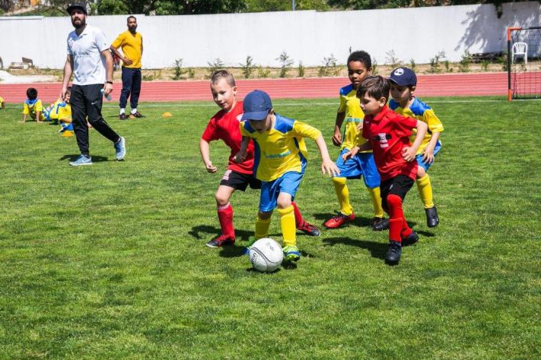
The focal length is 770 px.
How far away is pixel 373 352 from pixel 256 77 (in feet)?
101

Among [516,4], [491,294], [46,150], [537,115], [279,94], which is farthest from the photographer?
[516,4]

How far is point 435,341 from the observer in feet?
14.5

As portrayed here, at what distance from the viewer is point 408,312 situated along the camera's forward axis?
16.1 ft

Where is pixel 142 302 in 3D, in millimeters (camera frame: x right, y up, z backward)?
(-862, -828, -5208)

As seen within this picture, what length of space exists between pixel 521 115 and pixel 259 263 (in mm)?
11988

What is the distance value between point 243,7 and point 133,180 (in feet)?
136

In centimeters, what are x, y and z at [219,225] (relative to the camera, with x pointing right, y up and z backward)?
(-50, -44, -751)

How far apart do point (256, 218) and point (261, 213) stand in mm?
1478

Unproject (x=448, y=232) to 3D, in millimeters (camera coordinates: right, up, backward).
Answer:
(1627, -476, -7016)

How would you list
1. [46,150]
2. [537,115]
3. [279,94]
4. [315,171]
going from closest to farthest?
[315,171]
[46,150]
[537,115]
[279,94]

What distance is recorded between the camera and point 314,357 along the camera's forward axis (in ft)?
13.9

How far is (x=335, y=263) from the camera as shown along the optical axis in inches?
240

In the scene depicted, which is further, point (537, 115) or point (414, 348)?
point (537, 115)

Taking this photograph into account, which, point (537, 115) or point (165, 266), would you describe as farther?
point (537, 115)

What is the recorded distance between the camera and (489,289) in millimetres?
5314

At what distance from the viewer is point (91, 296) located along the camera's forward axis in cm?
536

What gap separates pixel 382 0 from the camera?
59840 mm

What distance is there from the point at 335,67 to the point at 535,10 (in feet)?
32.1

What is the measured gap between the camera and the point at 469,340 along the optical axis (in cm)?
442

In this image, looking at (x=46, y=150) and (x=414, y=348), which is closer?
(x=414, y=348)

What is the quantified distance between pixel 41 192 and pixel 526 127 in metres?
9.15

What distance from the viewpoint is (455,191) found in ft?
29.1
